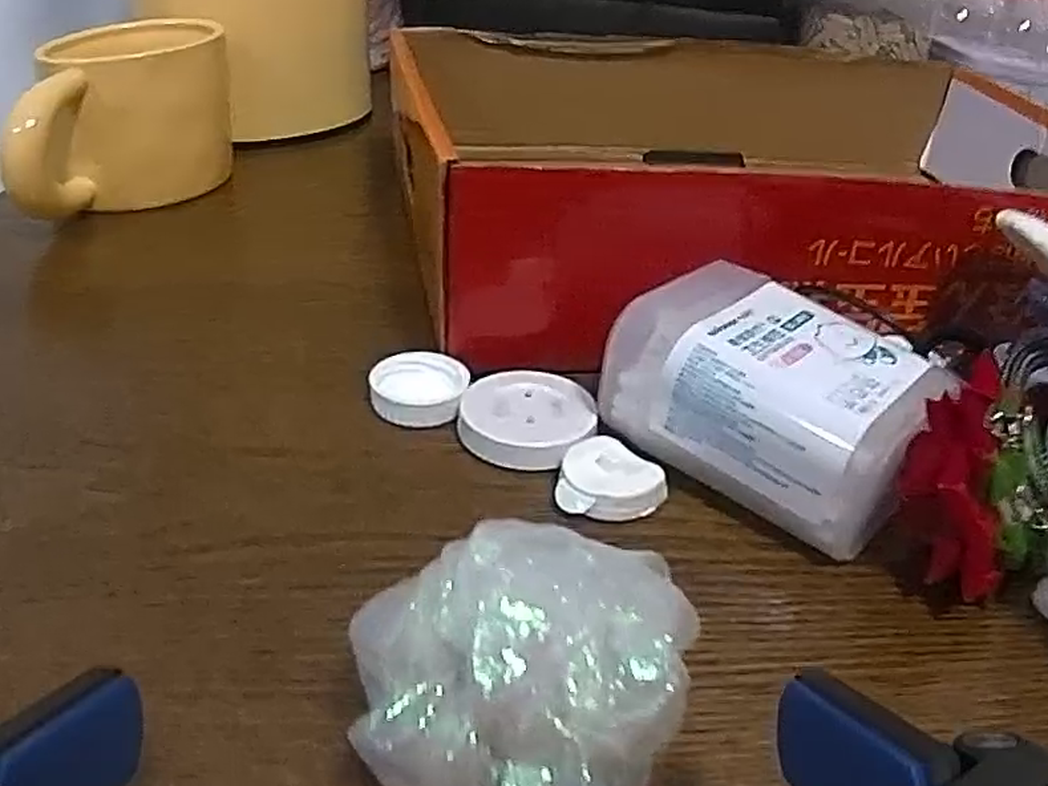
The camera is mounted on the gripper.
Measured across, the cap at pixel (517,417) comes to 1.5 in.
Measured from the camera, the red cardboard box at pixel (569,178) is 10.9 in away.
